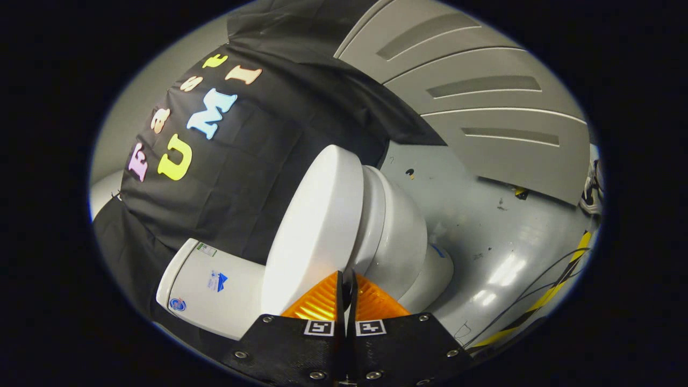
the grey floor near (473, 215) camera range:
470 mm
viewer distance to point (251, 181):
943 mm
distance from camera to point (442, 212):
599 mm
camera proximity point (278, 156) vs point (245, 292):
point (245, 292)
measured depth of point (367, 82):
736 mm
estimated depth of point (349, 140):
1149 mm
